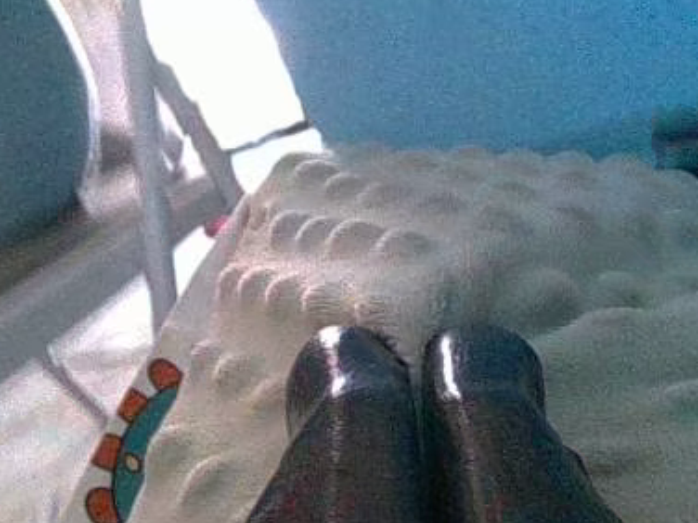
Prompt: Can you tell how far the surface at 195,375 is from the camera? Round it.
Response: 14 cm.

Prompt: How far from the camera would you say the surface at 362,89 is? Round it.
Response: 23 cm, roughly.

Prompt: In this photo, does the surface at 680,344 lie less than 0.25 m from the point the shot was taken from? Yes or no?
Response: Yes.

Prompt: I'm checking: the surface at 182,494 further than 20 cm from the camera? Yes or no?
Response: No.

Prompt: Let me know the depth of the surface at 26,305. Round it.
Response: About 46 cm.

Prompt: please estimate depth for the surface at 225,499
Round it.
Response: The surface at 225,499 sits about 11 cm away.

